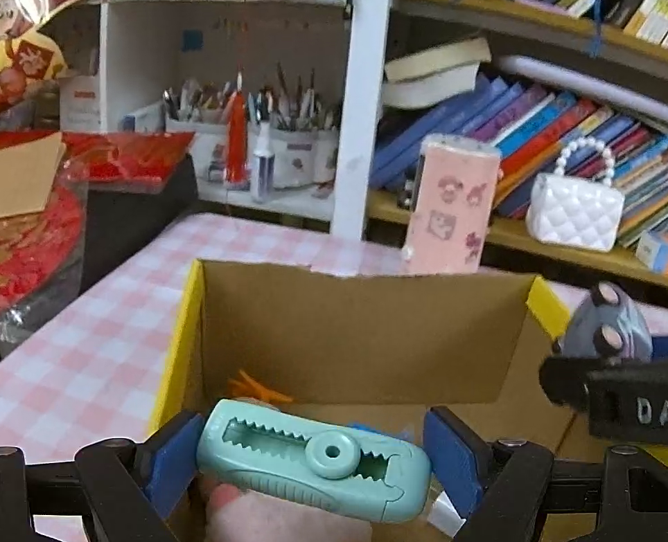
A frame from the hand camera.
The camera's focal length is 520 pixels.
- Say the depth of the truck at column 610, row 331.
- 18.7 centimeters.
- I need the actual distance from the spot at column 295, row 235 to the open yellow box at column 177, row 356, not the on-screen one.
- 42.6 centimeters.
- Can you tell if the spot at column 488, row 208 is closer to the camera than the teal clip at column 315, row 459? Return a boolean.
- False
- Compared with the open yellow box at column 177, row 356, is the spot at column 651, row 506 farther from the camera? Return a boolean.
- False
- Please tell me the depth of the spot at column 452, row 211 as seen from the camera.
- 49.8 centimeters.
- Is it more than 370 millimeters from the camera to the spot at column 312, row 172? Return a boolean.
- True
